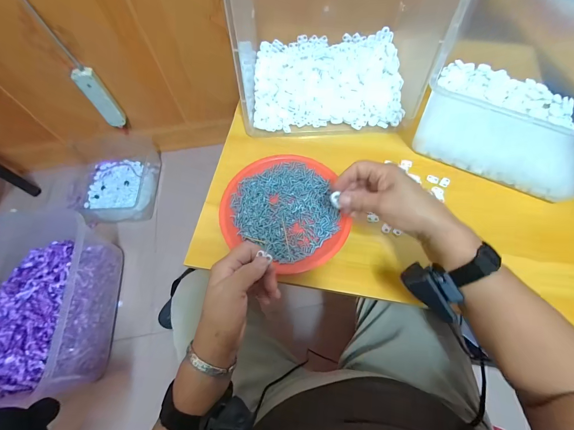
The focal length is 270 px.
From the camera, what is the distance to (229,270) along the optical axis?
0.952 feet

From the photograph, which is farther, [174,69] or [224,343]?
[174,69]

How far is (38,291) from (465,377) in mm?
1000

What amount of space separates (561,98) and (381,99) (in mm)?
341

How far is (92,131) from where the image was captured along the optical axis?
1.079 metres

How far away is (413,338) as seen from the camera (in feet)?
1.336

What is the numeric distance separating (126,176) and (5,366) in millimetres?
665

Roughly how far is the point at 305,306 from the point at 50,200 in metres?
0.970

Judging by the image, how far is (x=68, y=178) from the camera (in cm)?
104.1

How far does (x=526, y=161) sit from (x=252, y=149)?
17.74 inches

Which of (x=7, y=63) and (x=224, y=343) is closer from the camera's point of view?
(x=224, y=343)

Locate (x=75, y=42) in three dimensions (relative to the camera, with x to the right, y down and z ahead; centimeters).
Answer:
(-55.3, -45.1, 71.5)

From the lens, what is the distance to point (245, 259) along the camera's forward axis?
11.89 inches

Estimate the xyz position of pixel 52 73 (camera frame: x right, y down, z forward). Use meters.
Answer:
(-0.770, -0.466, 0.898)

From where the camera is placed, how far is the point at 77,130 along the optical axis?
40.68 inches

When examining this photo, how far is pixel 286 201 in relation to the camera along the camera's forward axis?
437 mm

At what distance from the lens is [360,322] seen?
490 millimetres

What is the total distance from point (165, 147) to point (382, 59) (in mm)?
862

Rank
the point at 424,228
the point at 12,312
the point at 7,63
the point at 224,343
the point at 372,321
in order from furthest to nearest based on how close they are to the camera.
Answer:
the point at 7,63
the point at 12,312
the point at 372,321
the point at 424,228
the point at 224,343

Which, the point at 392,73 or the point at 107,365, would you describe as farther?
the point at 107,365

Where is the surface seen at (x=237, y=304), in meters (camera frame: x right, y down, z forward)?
(-0.049, 0.088, 0.268)

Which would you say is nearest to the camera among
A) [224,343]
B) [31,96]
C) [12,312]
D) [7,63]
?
[224,343]

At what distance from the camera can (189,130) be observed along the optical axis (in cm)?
100.9
